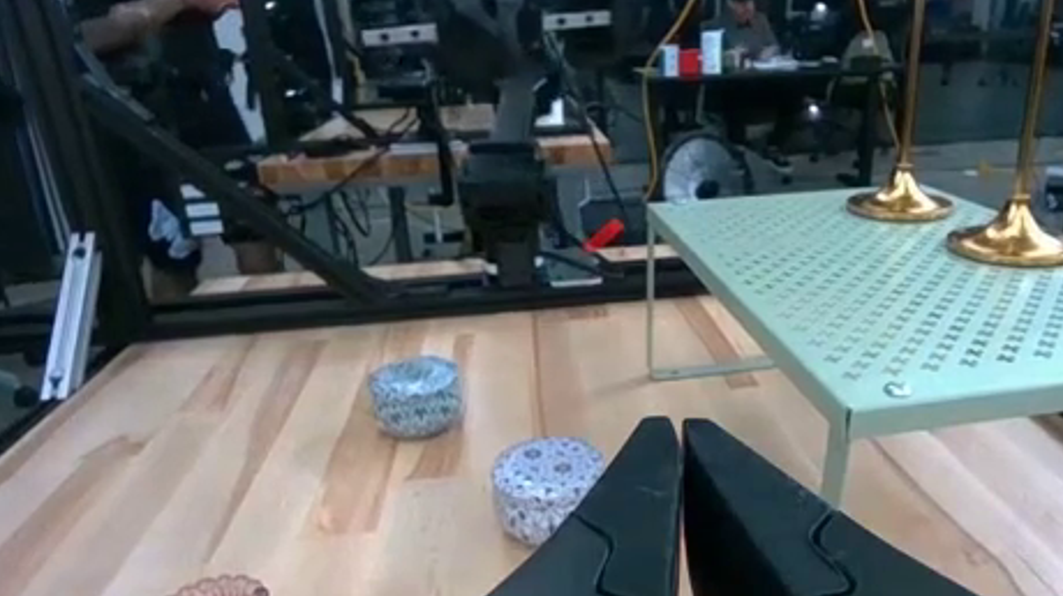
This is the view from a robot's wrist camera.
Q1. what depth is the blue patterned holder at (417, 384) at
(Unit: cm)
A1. approx. 51.2 cm

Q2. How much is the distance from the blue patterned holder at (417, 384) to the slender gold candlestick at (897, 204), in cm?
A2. approx. 34.1 cm

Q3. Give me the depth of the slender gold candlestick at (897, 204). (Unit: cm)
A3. approx. 49.1 cm

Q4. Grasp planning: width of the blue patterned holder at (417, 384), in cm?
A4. approx. 5.7 cm

